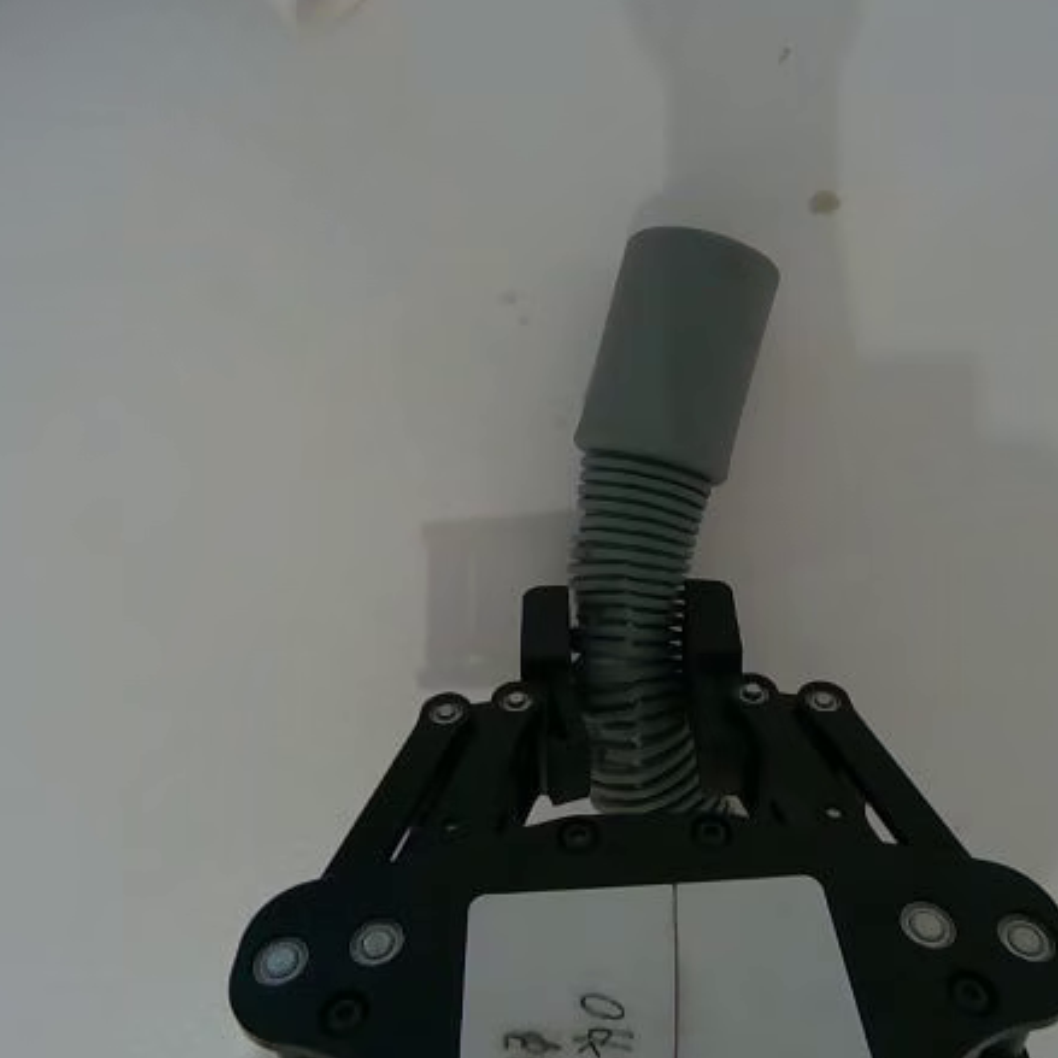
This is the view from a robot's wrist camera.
The longest measurement of the plain cuff is around 1.5 inches.
In reality, the plain cuff is 1.0 inches wide.
The z-distance from the camera to the plain cuff is 6.2 inches.
